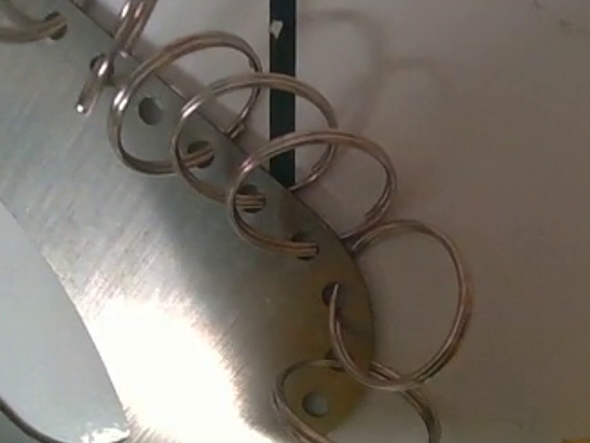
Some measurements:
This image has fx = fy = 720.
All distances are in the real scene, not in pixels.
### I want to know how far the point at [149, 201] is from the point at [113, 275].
1.4 cm

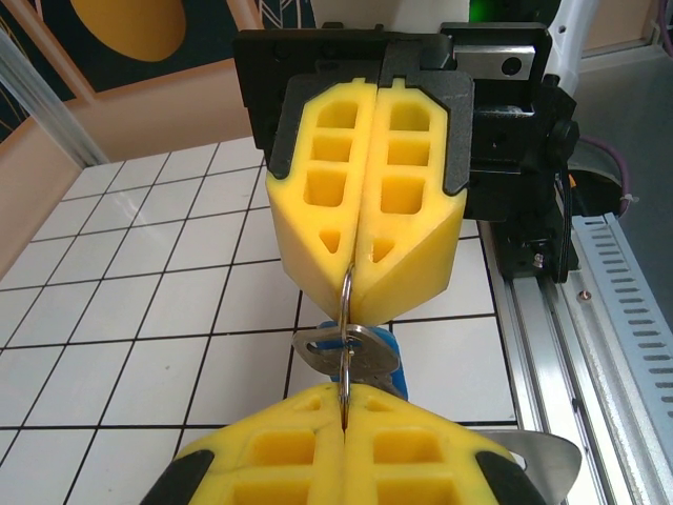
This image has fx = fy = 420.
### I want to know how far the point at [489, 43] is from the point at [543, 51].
1.7 cm

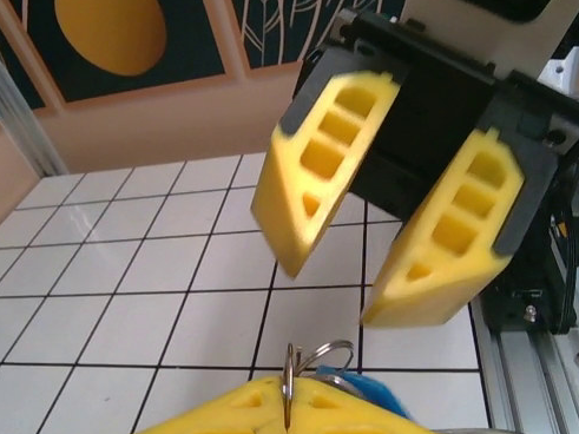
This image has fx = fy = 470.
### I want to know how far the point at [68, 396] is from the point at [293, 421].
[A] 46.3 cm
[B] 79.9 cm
A

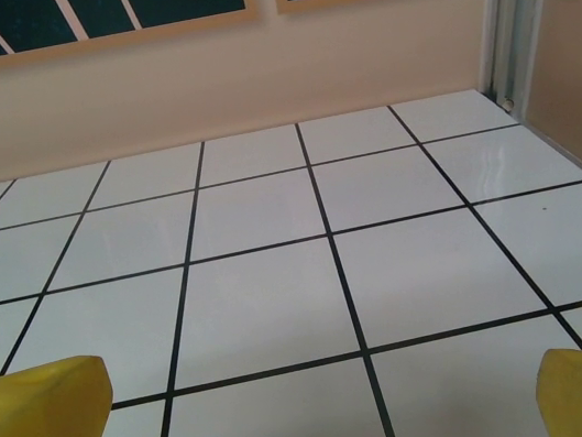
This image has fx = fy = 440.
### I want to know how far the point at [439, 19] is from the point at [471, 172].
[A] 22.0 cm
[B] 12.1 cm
A

